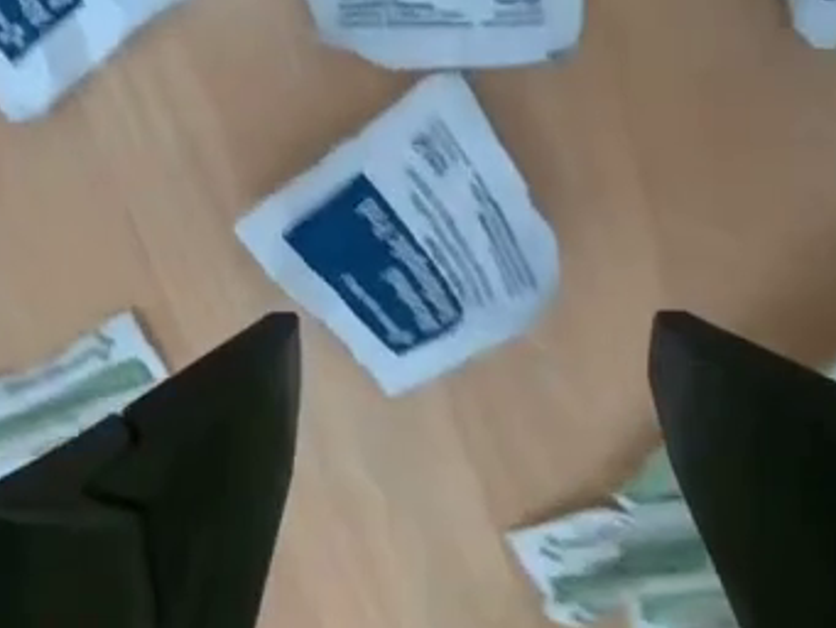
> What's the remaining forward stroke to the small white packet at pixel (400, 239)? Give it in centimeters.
4.0cm more.
